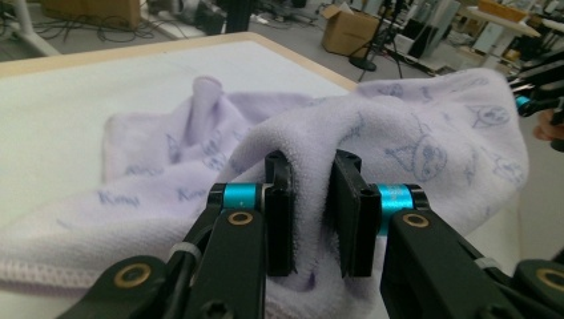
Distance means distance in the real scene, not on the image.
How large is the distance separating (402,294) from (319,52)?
284.9cm

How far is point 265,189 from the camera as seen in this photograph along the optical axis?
84mm

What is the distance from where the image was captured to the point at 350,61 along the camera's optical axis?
2701mm

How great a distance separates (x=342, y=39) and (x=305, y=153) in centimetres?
289.0

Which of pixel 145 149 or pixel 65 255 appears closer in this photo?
pixel 65 255

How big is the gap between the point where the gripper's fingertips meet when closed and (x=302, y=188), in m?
0.021

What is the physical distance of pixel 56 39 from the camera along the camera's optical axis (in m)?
1.668

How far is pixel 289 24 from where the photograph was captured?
3.169 meters

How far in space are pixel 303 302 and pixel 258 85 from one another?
1.198 feet

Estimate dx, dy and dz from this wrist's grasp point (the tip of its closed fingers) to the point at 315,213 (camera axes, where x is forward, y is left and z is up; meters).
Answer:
(-0.020, -0.001, -0.010)

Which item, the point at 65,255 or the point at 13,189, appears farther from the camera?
the point at 13,189

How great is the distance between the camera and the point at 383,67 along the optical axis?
284.8 centimetres

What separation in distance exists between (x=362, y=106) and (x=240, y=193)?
0.070m

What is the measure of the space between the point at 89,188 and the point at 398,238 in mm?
231

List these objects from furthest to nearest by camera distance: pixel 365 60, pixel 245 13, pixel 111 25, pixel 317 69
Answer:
1. pixel 365 60
2. pixel 111 25
3. pixel 245 13
4. pixel 317 69

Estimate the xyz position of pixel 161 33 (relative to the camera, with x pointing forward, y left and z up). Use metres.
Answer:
(2.096, 0.881, 0.918)

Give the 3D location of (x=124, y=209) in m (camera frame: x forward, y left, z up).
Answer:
(0.186, 0.102, -0.032)

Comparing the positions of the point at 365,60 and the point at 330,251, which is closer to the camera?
the point at 330,251

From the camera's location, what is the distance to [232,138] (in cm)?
28.7

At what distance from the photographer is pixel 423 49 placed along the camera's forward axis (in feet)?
10.337

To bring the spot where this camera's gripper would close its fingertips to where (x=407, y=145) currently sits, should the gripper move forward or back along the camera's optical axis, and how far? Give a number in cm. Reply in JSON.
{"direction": "forward", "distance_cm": 2.2}

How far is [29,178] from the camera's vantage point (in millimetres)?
212

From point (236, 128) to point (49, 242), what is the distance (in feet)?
0.703

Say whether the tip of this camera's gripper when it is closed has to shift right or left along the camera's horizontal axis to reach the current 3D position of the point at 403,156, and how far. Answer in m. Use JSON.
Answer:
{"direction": "right", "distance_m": 0.047}

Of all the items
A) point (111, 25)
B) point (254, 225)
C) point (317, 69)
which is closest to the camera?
point (254, 225)

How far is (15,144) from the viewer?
0.233 metres

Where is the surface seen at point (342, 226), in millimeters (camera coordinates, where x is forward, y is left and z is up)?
(87, -18, -20)
